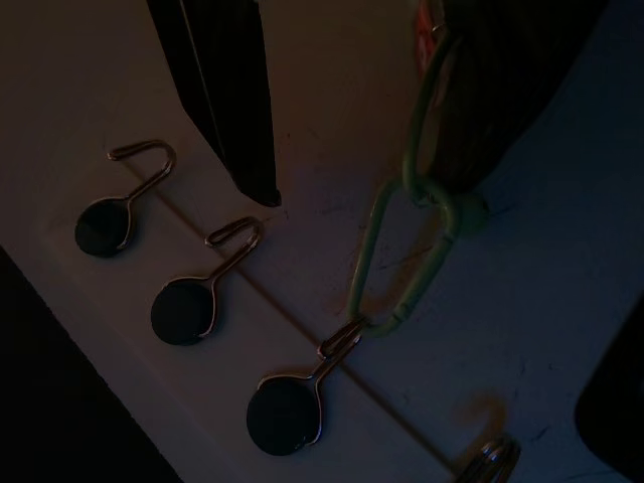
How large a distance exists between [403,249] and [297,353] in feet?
0.142

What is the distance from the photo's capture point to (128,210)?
144 millimetres

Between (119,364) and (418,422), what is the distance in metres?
0.100

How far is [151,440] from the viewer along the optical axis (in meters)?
0.126

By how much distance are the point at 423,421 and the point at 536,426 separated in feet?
0.088

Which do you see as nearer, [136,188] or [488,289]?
[488,289]

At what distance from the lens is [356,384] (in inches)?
4.35

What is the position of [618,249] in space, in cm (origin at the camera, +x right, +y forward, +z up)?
(7.4, 9.9, 0.0)

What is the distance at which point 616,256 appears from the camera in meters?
0.099

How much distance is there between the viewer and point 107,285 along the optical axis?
0.144 meters

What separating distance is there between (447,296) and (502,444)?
3.8 centimetres

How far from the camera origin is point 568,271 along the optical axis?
3.99 inches

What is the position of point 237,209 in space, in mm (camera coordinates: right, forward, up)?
(-28, 135, 13)

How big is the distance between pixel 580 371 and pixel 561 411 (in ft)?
0.035

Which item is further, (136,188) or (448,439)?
(136,188)

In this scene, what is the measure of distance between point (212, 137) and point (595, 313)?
100mm

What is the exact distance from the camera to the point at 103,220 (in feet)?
0.474

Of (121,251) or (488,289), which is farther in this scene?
(121,251)

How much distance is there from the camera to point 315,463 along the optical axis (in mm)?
108

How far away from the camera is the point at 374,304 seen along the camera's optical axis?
11.4 centimetres

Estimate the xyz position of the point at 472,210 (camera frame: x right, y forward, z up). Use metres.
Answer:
(0.038, 0.101, 0.010)
